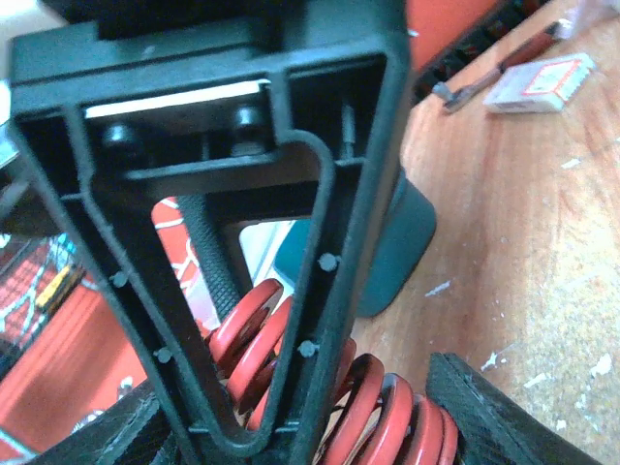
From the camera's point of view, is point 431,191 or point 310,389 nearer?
point 310,389

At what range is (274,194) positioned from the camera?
4.11 inches

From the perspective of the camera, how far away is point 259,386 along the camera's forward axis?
0.078m

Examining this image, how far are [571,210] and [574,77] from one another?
13.6cm

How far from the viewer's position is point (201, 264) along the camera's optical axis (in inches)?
4.10

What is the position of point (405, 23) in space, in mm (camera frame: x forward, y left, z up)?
(53, -13, 30)

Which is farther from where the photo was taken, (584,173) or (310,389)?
(584,173)

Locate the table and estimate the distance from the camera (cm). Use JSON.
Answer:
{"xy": [523, 242], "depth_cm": 27.8}

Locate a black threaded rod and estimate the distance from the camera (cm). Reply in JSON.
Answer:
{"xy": [218, 257], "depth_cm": 10.4}

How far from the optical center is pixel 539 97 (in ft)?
1.087

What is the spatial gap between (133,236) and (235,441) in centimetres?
4.0

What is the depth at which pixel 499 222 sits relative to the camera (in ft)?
1.022

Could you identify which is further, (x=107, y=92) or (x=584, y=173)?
(x=584, y=173)

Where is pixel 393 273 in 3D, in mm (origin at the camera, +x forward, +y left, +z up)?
(357, -73, -34)

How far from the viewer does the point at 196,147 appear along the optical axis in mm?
62

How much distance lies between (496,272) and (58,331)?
588 millimetres

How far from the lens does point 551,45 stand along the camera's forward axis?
0.387 metres

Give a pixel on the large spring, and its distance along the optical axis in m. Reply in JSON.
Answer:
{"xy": [387, 417], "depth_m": 0.072}

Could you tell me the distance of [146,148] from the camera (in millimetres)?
61

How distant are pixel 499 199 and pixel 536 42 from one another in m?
0.197
